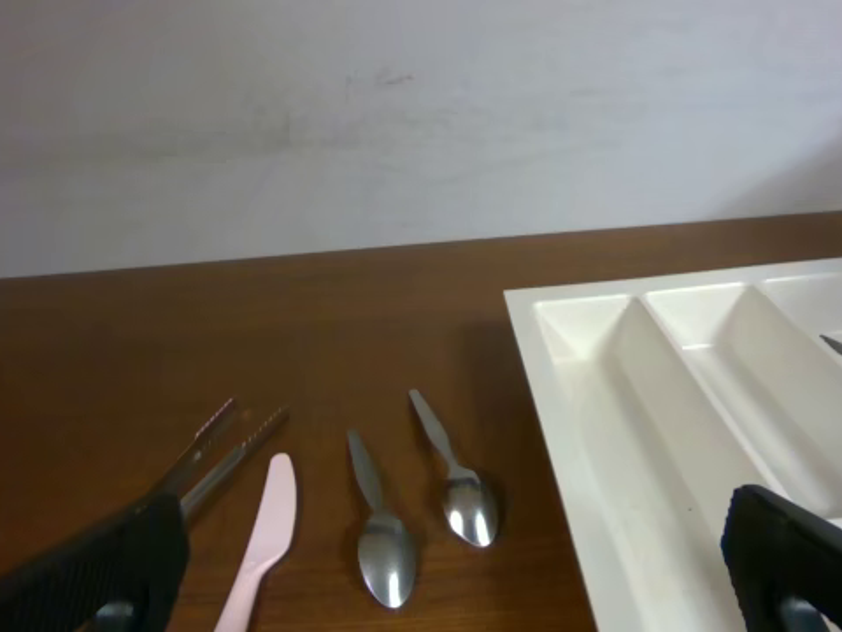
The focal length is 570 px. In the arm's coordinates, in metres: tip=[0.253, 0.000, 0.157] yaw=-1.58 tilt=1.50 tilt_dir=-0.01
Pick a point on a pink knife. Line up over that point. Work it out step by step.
Pink knife: pixel (272, 532)
Going straight down, the gripper lands: below the image
Gap right in the image ≈ -0.110 m
Gap up in the image ≈ 0.139 m
Image right, in the arm's axes = (cos(yaw), sin(yaw)) = (cos(-1.58), sin(-1.58)) = (-0.009, -1.000)
Image up, in the arm's axes = (-sin(yaw), cos(yaw)) = (1.000, -0.009)
Move = gap right × image right + gap up × image up = -0.110 × (-0.009, -1.000) + 0.139 × (1.000, -0.009) = (0.140, 0.109) m
New position = tip + move = (0.253, 0.000) + (0.140, 0.109) = (0.393, 0.109) m
Distance to move = √(0.140² + 0.109²) = 0.177 m
Lined up before moving (within 0.02 m)? 0.177 ≥ 0.02, so no
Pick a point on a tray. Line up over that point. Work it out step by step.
Tray: pixel (697, 394)
Going straight down, the gripper lands: below the image
Gap right in the image ≈ 0.120 m
Gap up in the image ≈ 0.179 m
Image right, in the arm's axes = (cos(yaw), sin(yaw)) = (cos(-1.58), sin(-1.58)) = (-0.009, -1.000)
Image up, in the arm's axes = (-sin(yaw), cos(yaw)) = (1.000, -0.009)
Move = gap right × image right + gap up × image up = 0.120 × (-0.009, -1.000) + 0.179 × (1.000, -0.009) = (0.178, -0.122) m
New position = tip + move = (0.253, 0.000) + (0.178, -0.122) = (0.431, -0.122) m
Distance to move = √(0.178² + (-0.122)²) = 0.216 m
Lined up before moving (within 0.02 m)? 0.216 ≥ 0.02, so no
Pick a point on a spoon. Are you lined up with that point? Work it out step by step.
Spoon: pixel (467, 506)
Going straight down, the gripper lands: below the image
Gap right in the image ≈ -0.006 m
Gap up in the image ≈ 0.142 m
Image right, in the arm's axes = (cos(yaw), sin(yaw)) = (cos(-1.58), sin(-1.58)) = (-0.009, -1.000)
Image up, in the arm's axes = (-sin(yaw), cos(yaw)) = (1.000, -0.009)
Move = gap right × image right + gap up × image up = -0.006 × (-0.009, -1.000) + 0.142 × (1.000, -0.009) = (0.142, 0.005) m
New position = tip + move = (0.253, 0.000) + (0.142, 0.005) = (0.395, 0.005) m
Distance to move = √(0.142² + 0.005²) = 0.142 m
Lined up (within 0.02 m)? 0.142 ≥ 0.02, so no
